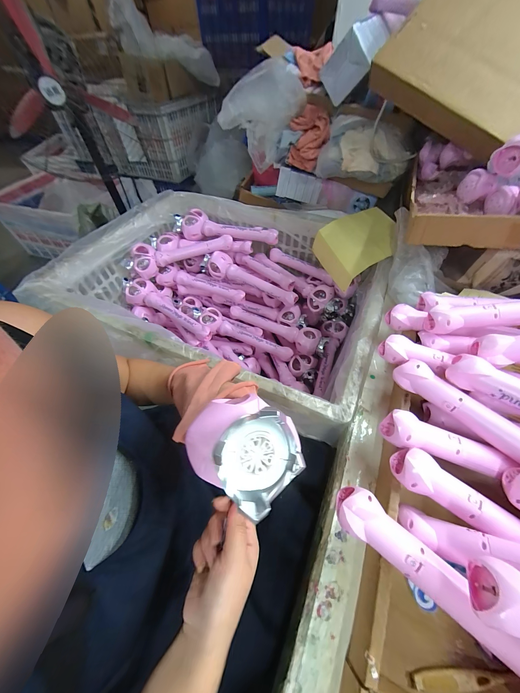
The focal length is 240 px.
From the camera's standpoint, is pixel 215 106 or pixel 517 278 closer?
pixel 517 278

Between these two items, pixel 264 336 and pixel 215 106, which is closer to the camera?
pixel 264 336

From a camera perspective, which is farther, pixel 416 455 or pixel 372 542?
pixel 416 455

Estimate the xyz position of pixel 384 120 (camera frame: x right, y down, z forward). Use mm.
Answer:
(319, -577, 611)

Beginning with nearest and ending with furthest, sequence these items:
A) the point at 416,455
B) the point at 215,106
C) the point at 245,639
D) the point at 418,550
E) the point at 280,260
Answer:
the point at 418,550 < the point at 416,455 < the point at 245,639 < the point at 280,260 < the point at 215,106

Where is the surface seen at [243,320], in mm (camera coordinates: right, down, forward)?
(-60, -93, 863)

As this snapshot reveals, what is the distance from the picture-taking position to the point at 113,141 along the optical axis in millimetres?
1570

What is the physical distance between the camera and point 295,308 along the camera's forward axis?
827mm

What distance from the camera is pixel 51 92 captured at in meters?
0.67

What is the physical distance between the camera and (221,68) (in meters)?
1.45

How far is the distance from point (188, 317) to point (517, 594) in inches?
31.11

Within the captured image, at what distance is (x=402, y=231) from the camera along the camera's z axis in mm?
542

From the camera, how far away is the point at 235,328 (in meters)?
0.82

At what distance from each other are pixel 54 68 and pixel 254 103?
58.5cm

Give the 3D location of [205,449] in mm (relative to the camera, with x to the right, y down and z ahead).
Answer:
(-44, 84, 195)

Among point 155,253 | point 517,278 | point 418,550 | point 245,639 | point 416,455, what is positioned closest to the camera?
point 418,550

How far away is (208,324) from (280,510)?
561 mm

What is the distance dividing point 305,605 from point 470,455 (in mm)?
274

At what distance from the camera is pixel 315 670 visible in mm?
259

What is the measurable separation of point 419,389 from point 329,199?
738 millimetres

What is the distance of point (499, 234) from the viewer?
0.41 metres

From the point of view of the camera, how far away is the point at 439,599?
235 mm

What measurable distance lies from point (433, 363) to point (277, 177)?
2.610 ft
